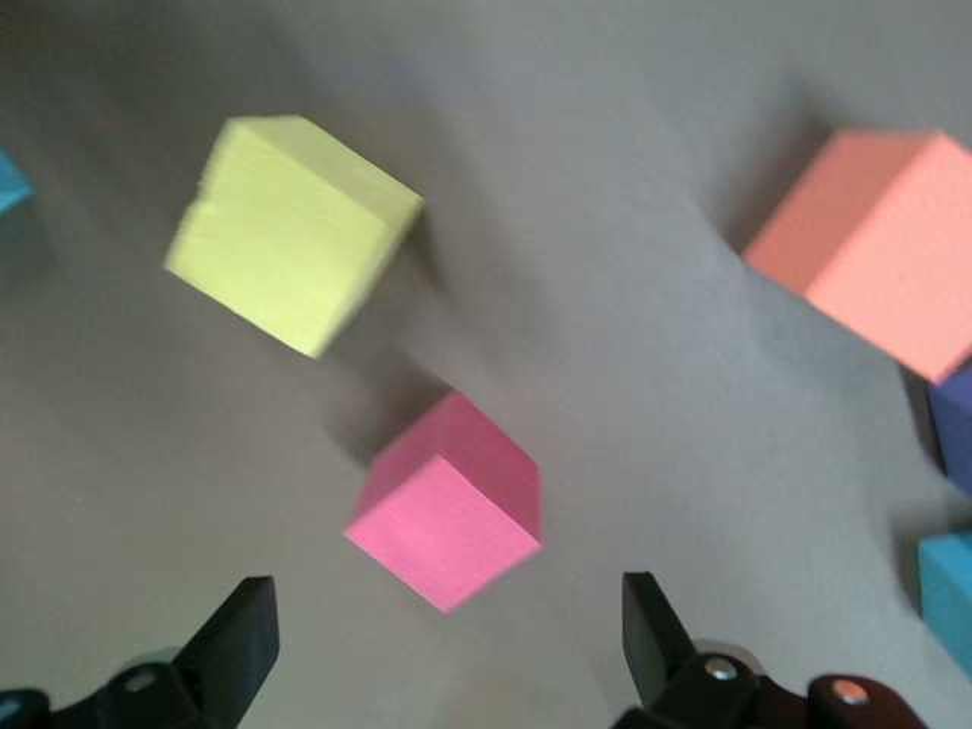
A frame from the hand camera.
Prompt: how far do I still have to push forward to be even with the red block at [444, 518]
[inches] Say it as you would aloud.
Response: Three inches.

